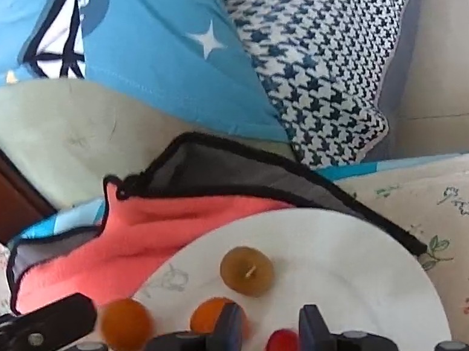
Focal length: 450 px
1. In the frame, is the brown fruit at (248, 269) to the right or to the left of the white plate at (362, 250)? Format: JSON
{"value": "left"}
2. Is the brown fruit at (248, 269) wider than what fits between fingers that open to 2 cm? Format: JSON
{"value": true}
